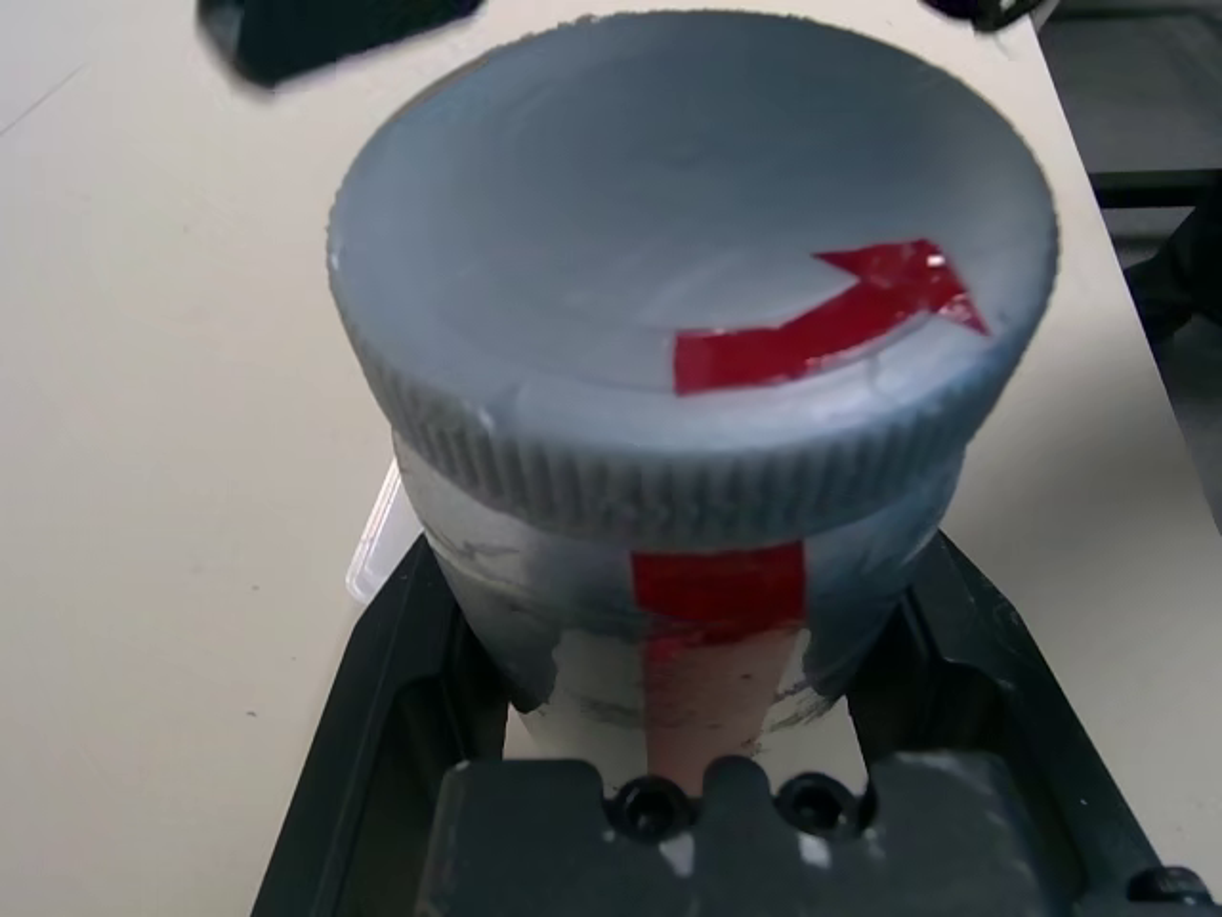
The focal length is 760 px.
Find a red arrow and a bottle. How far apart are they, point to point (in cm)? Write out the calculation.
Red arrow: pixel (823, 329), depth ≈ 5.1 cm
Bottle: pixel (671, 631), depth ≈ 6.5 cm
Gap across the image ≈ 2.5 cm
Depth gap = 6.5 - 5.1 = 1.4 cm
Straight-line distance = √(gap across the image² + depth gap²) = √(2.5² + 1.4²) = 2.9 cm
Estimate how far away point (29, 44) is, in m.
0.521
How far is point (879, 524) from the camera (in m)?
0.060
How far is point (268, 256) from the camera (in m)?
0.371
